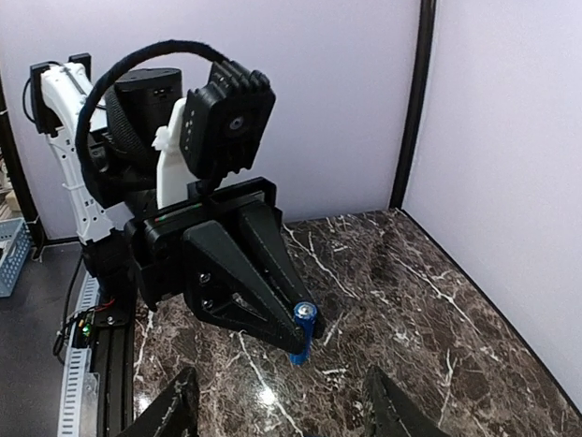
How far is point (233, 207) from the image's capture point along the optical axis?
178mm

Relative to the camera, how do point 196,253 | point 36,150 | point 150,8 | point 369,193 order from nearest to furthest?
1. point 196,253
2. point 150,8
3. point 36,150
4. point 369,193

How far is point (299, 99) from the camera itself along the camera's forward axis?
0.709 metres

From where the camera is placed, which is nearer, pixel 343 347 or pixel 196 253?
pixel 196 253

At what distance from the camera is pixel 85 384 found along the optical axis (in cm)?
38.9

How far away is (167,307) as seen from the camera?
0.554 metres

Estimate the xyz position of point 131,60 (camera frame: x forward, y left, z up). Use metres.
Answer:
(0.112, 0.066, 0.066)

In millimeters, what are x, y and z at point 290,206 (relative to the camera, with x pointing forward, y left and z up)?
(853, 1, 32)

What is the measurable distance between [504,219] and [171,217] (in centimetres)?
65.5

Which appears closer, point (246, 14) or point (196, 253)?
point (196, 253)

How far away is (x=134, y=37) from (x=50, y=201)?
43.7 cm

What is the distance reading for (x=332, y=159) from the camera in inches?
32.37

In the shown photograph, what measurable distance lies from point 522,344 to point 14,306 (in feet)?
3.437

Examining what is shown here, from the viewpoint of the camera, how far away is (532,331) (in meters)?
0.497

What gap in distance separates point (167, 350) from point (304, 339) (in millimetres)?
424

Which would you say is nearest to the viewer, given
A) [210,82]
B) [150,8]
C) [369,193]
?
[210,82]

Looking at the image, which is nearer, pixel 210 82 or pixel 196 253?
pixel 210 82

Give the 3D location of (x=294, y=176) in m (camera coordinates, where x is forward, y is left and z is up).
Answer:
(0.812, -0.008, 0.107)

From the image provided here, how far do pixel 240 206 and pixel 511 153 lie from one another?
604 millimetres

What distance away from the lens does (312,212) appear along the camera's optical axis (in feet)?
2.905

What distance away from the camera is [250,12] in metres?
0.566

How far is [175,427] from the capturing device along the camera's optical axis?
0.068 m

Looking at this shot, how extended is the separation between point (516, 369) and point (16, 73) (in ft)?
3.785
